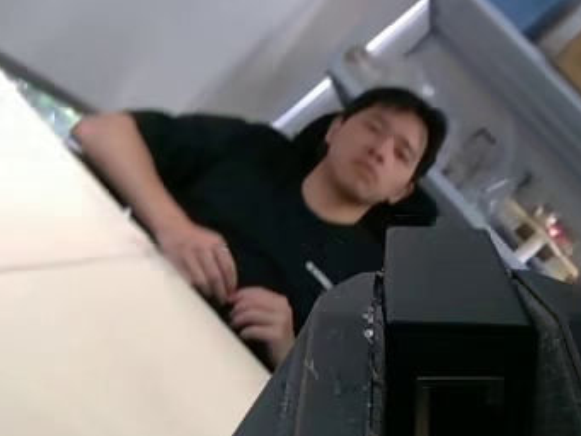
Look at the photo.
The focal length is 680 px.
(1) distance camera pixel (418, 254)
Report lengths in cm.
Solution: ~9.4 centimetres
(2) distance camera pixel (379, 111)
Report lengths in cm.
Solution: ~112.3 centimetres
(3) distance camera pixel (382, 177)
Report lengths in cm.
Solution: ~111.2 centimetres
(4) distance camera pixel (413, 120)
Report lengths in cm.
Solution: ~112.0 centimetres
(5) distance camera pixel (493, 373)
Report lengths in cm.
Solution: ~7.4 centimetres
